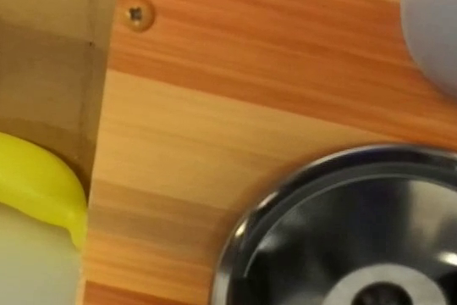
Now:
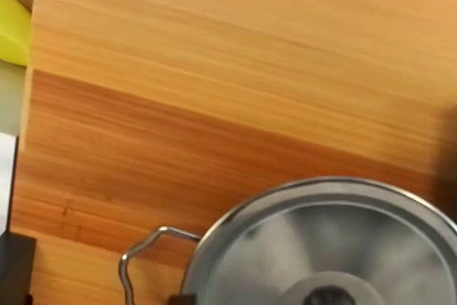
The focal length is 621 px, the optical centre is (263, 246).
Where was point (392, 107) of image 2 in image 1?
out of view
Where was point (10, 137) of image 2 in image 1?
out of view
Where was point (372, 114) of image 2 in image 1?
out of view
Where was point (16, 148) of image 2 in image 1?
out of view
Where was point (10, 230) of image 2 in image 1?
out of view
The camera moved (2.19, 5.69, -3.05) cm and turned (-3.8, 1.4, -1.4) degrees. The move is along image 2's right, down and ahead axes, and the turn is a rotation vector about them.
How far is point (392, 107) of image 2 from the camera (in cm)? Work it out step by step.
In image 1: out of view, so can't triangulate
Estimated depth ≈ 20.8 cm
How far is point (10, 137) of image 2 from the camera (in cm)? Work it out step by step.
In image 1: out of view, so can't triangulate
Estimated depth ≈ 22.1 cm
